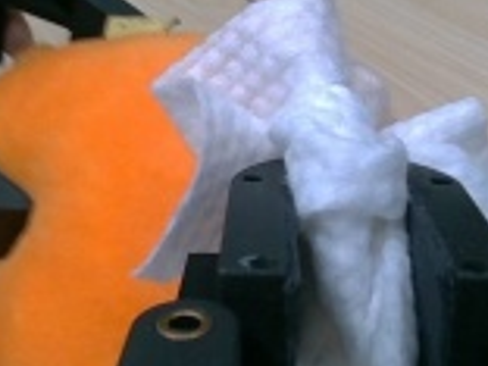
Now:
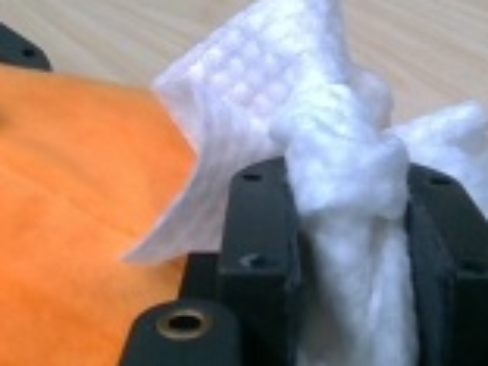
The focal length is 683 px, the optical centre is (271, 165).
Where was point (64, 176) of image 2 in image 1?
hidden
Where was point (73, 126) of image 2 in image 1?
hidden
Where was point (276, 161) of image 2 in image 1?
moved
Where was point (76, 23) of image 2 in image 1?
hidden
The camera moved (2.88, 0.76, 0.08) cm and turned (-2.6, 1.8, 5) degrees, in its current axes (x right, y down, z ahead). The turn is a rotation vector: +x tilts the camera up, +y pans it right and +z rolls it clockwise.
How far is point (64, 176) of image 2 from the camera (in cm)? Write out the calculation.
Match in image 1: hidden, so can't triangulate
Estimated depth ~ 10.6 cm
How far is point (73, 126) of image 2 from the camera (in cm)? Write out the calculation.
Match in image 1: hidden, so can't triangulate
Estimated depth ~ 11.9 cm
